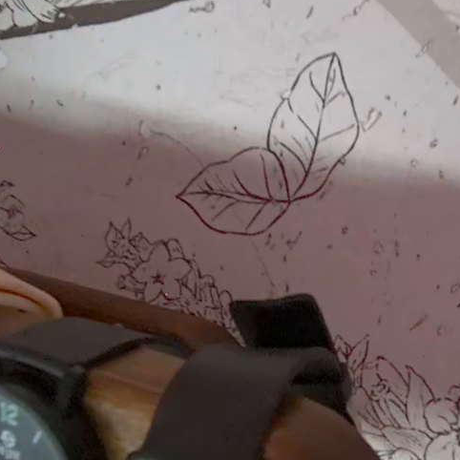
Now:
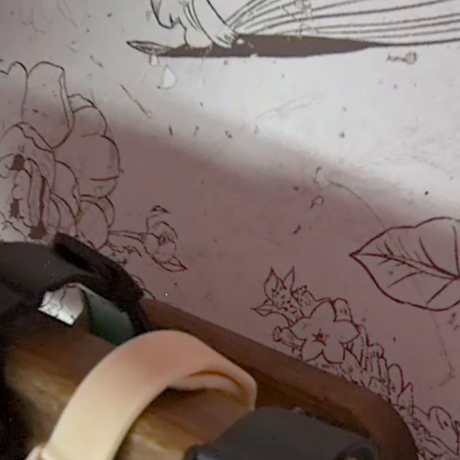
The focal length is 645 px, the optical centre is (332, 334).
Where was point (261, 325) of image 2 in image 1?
[106, 276]
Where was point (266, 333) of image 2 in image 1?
[111, 283]
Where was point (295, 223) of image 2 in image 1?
[125, 176]
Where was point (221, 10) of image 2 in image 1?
out of view
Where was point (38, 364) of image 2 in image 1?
out of view
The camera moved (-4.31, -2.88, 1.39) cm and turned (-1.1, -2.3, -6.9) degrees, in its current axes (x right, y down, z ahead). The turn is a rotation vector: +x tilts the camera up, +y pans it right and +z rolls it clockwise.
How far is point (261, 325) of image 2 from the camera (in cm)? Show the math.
Match in image 1: (106, 276)
Lens distortion: small
Without the rotation = (106, 276) rotated by (1.1, 2.3, 6.9) degrees = (143, 239)
Shift in x = 143 - 261 = -118 px
Pixels from centre = 143 - 332 = -189 px
Depth = (focal length * move right - pixels from centre * move ahead) / shift = (645 * (-4.31) - (-189) * 1.39) / (-118) = (-2779.95 - (-262.71)) / (-118) = -2517.24 / (-118) = 21.3 cm
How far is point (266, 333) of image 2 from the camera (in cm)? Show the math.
Match in image 1: (111, 283)
Lens distortion: small
Without the rotation = (111, 283) rotated by (1.1, 2.3, 6.9) degrees = (147, 247)
Shift in x = 147 - 266 = -119 px
Pixels from centre = 147 - 332 = -185 px
Depth = (focal length * move right - pixels from centre * move ahead) / shift = (645 * (-4.31) - (-185) * 1.39) / (-119) = (-2779.95 - (-257.15)) / (-119) = -2522.8 / (-119) = 21.2 cm
